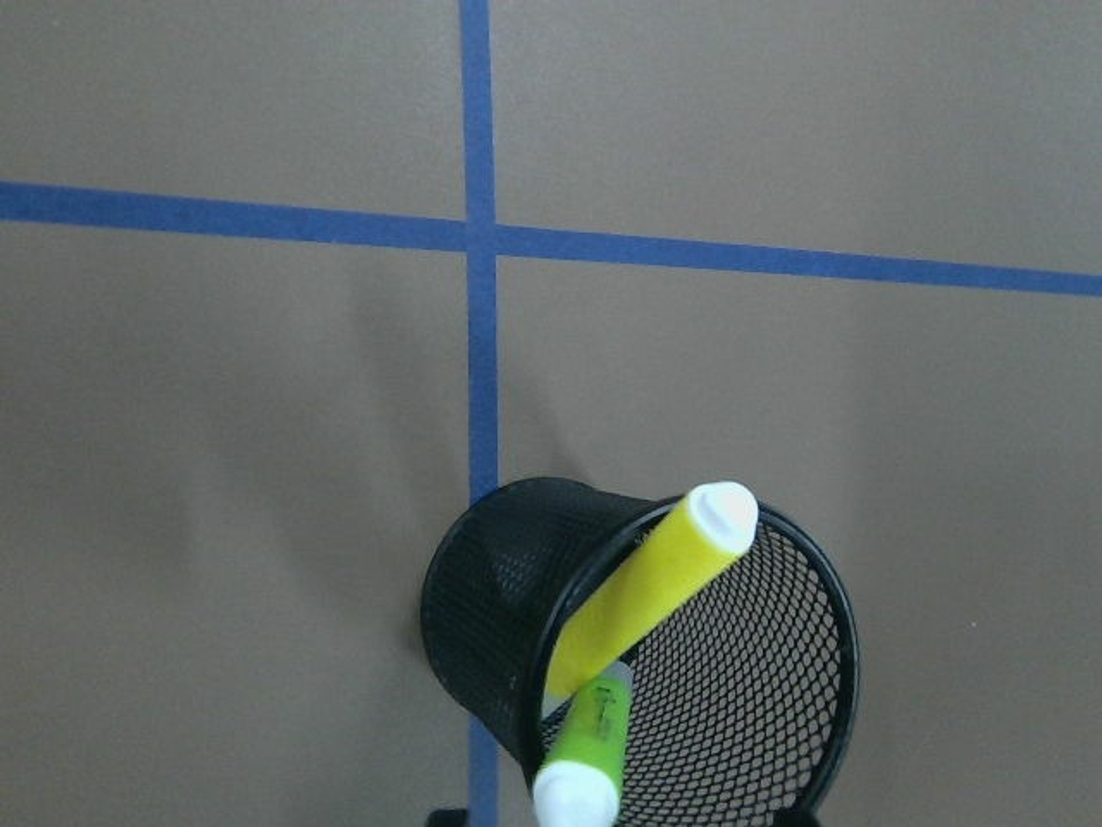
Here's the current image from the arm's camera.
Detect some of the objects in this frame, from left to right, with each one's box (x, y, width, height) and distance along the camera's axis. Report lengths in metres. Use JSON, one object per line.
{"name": "green marker", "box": [532, 662, 100, 165], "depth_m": 0.151}
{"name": "yellow marker", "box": [544, 482, 214, 233], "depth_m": 0.160}

